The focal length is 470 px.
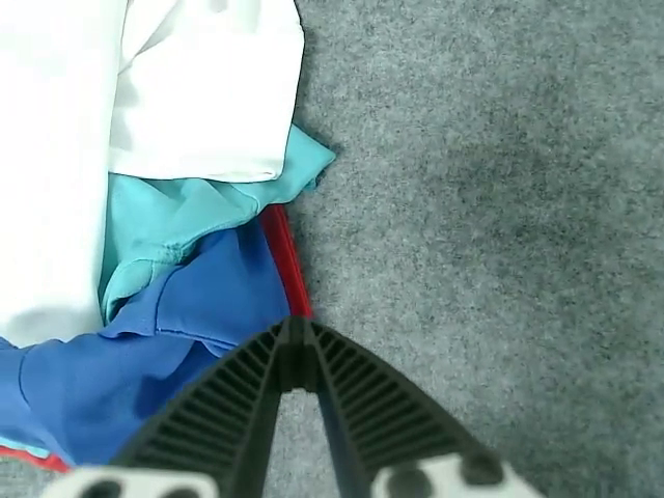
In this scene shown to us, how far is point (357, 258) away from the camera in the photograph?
0.269 metres

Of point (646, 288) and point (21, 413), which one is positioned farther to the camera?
point (646, 288)

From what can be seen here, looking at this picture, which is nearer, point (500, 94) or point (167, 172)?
point (167, 172)

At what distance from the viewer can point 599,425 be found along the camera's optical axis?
0.823 feet

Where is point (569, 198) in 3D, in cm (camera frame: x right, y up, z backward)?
(13.0, 2.8, -25.7)

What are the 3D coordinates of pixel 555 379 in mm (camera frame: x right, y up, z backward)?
(122, -70, -255)

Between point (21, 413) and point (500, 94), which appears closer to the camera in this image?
point (21, 413)

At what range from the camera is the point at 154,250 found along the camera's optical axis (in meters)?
0.213

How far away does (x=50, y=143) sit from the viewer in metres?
0.245

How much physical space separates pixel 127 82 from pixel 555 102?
0.230 metres

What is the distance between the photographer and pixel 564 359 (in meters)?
0.254

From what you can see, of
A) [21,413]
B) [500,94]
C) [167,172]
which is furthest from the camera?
[500,94]

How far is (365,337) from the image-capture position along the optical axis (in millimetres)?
268

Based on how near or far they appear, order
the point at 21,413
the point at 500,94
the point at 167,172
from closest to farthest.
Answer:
the point at 21,413
the point at 167,172
the point at 500,94

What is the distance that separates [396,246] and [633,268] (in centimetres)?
12.6

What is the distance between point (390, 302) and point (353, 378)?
0.166m

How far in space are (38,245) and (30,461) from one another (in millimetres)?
131

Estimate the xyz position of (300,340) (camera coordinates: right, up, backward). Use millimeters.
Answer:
(-8, -24, -122)

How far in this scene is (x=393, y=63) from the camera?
27.0cm

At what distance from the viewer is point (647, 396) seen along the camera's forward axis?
0.249 metres

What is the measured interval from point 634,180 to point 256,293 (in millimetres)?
209

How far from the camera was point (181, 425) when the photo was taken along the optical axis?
0.288 feet

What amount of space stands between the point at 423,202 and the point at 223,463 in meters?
0.209
